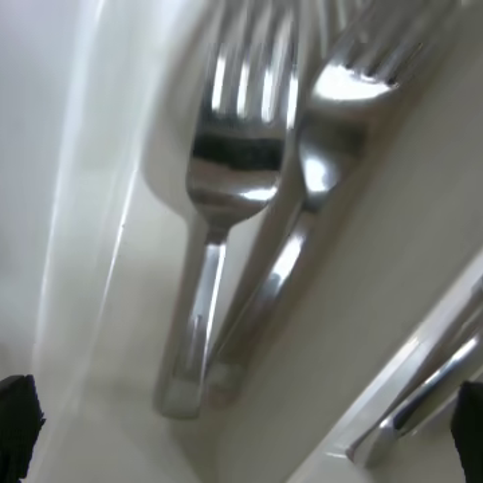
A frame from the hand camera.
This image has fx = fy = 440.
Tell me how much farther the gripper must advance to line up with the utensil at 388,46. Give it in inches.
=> roughly 2.2 in
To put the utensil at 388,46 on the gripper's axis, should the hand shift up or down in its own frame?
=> up
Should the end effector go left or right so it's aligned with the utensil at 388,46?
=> right
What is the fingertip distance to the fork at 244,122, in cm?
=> roughly 7.3 cm
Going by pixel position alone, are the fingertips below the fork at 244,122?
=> yes
